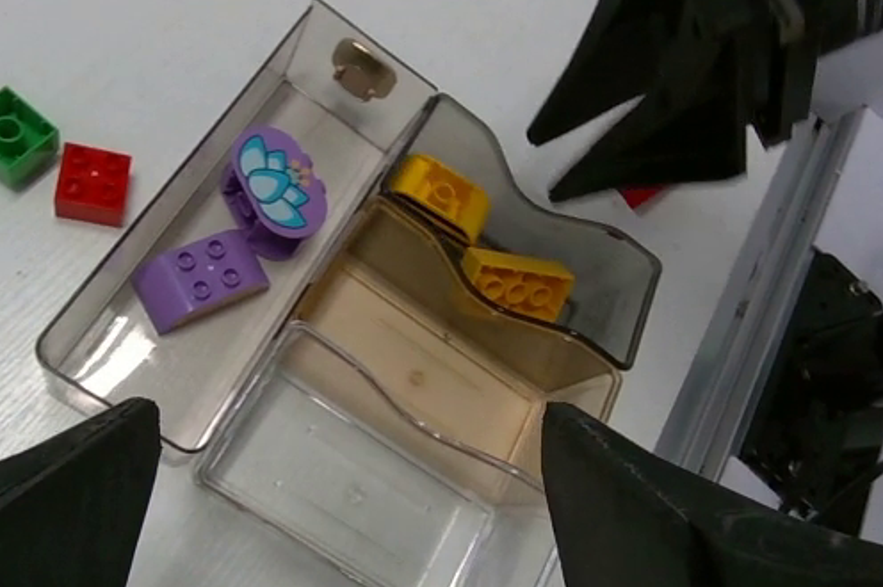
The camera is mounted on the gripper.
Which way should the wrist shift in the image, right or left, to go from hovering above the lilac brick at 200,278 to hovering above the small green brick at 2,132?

left

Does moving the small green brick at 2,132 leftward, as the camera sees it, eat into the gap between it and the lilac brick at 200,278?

no

